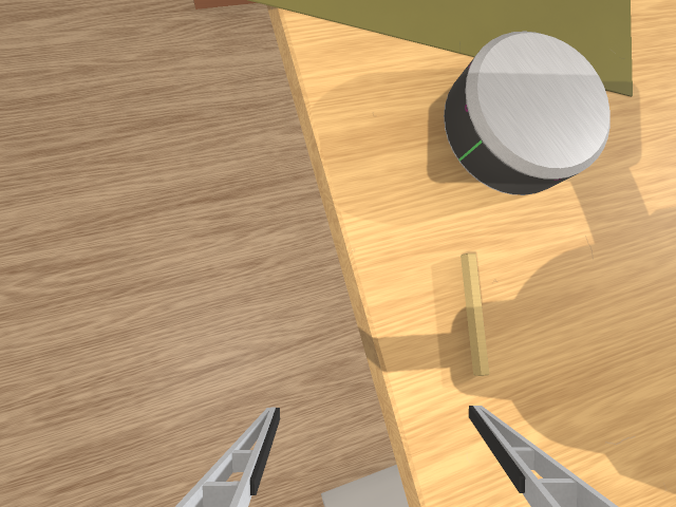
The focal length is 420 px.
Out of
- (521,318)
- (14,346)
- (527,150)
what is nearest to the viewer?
(527,150)

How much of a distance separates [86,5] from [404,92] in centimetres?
101.1

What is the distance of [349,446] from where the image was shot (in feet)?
2.827

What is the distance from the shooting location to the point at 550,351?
0.765ft

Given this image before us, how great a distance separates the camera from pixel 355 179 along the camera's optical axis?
0.757 feet

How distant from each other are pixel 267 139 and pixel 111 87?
34.6cm

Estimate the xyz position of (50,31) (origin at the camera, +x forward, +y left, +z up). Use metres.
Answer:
(0.905, 0.615, 0.475)

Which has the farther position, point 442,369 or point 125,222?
point 125,222

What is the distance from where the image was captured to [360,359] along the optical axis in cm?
89.9

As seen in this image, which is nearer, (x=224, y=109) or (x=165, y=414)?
(x=165, y=414)

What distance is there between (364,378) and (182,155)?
61.4 centimetres

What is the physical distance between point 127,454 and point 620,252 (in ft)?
2.814

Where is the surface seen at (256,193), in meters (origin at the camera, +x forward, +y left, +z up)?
(0.923, 0.178, 0.130)

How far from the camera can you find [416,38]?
0.254 metres

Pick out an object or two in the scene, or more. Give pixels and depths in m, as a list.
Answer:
- can [527,113]: 0.217 m

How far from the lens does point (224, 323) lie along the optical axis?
86.1 cm

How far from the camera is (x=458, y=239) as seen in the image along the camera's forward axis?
0.773ft

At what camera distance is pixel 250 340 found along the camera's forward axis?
2.835 feet
